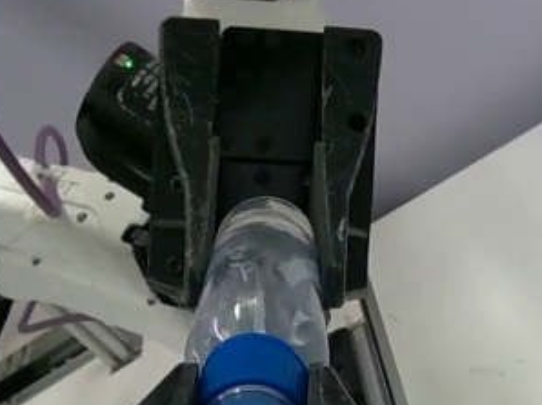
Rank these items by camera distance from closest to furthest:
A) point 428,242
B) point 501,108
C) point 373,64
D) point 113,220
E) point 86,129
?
point 373,64
point 86,129
point 113,220
point 428,242
point 501,108

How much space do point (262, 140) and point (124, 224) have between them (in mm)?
180

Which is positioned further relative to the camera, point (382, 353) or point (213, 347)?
point (382, 353)

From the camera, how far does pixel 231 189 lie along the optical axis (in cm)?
27.6

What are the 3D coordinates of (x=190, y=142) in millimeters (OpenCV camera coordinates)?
(-27, -19, 242)

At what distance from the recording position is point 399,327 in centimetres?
59.9

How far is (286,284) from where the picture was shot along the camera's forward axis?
0.167 meters

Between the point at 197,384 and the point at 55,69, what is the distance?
617 mm

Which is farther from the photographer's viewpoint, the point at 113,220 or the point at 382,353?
the point at 382,353

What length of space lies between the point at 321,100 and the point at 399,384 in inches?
13.61

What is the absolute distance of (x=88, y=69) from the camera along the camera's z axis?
697mm

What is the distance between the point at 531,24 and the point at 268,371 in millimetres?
660

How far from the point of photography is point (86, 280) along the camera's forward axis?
495mm

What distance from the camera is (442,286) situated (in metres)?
0.608

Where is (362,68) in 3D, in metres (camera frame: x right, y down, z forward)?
(0.033, -0.048, 0.267)

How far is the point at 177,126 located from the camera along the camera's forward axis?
9.77 inches

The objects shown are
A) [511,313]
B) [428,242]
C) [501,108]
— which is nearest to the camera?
[511,313]

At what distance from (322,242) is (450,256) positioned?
0.448m

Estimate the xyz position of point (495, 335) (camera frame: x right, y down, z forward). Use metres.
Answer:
(0.169, 0.100, 0.527)

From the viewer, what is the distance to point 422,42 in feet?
2.325

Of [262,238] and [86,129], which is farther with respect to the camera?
[86,129]

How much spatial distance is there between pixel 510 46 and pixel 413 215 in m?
0.188

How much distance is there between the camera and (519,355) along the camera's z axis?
0.500m
